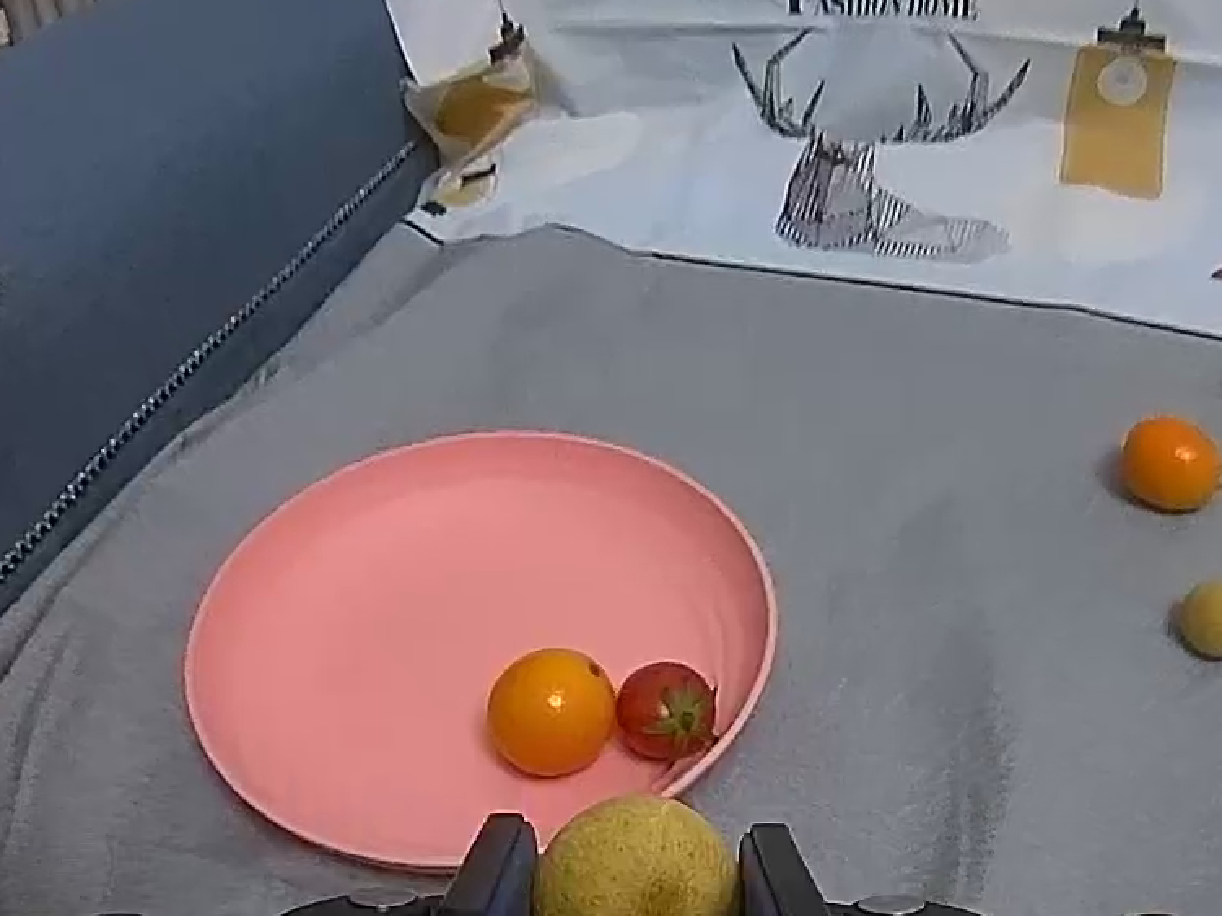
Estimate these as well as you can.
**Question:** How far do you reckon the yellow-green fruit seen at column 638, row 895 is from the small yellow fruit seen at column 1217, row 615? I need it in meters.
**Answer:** 0.330

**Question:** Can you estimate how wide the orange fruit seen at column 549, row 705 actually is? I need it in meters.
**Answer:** 0.039

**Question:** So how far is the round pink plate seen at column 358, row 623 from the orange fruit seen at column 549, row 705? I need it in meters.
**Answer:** 0.099

